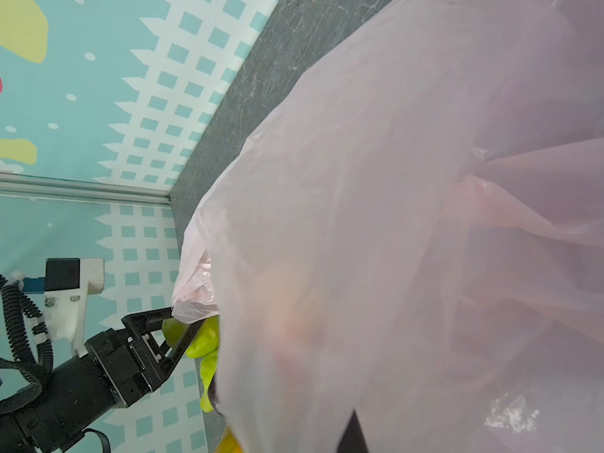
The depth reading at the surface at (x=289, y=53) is 18.7 in.
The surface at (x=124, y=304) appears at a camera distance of 30.0 in.
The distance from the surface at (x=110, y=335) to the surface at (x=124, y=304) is 20.5 in.
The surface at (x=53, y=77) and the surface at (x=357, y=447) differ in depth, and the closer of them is the surface at (x=357, y=447).
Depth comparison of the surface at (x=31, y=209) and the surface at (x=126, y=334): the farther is the surface at (x=31, y=209).
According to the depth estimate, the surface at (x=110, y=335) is 11.8 in from the camera.
